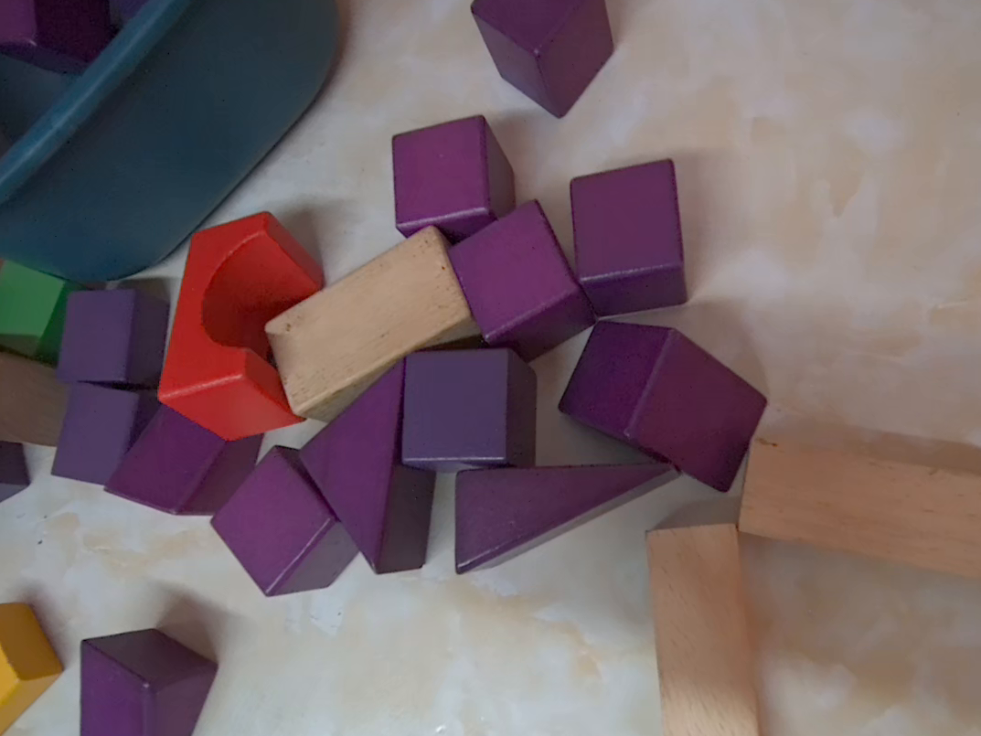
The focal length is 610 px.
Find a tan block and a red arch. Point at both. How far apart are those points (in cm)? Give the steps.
Tan block: pixel (366, 324), depth ≈ 17.7 cm
Red arch: pixel (235, 324), depth ≈ 19.3 cm
Gap in the image plane ≈ 4.7 cm
Depth gap = 19.3 − 17.7 = 1.6 cm
Straight-line distance = √(gap in the image plane² + depth gap²) = √(4.7² + 1.6²) = 5.0 cm
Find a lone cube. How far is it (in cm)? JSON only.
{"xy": [542, 21], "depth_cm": 18.1}
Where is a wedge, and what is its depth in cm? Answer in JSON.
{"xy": [134, 722], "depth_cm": 18.5}
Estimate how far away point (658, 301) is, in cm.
18.4
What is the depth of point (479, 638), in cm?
18.8
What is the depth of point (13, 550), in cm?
22.5
